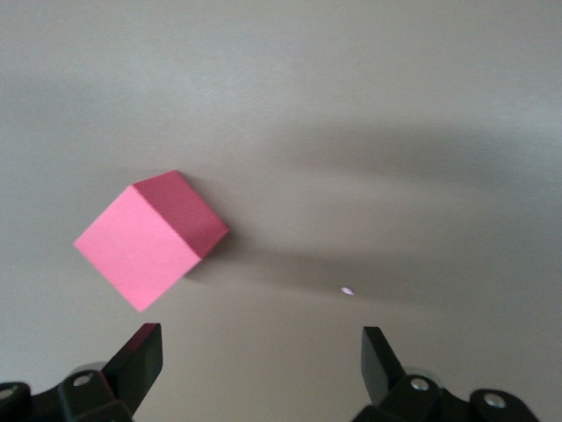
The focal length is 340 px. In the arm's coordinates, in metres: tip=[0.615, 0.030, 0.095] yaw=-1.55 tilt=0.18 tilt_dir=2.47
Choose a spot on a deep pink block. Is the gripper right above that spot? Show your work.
Deep pink block: pixel (159, 229)
Spot straight below the gripper: (285, 266)
Gap right in the image: about -0.066 m
Gap up in the image: about 0.045 m
Image right, in the arm's axes = (cos(yaw), sin(yaw)) = (cos(-1.55), sin(-1.55)) = (0.021, -1.000)
Image up, in the arm's axes = (-sin(yaw), cos(yaw)) = (1.000, 0.021)
Move = gap right * image right + gap up * image up = -0.066 * (0.021, -1.000) + 0.045 * (1.000, 0.021) = (0.044, 0.067) m
Goal = tip + move = (0.615, 0.030) + (0.044, 0.067) = (0.659, 0.097) m
Length of the move = sqrt(0.044^2 + 0.067^2) = 0.080 m
Lined up (within 0.02 m)? 0.080 >= 0.02, so no
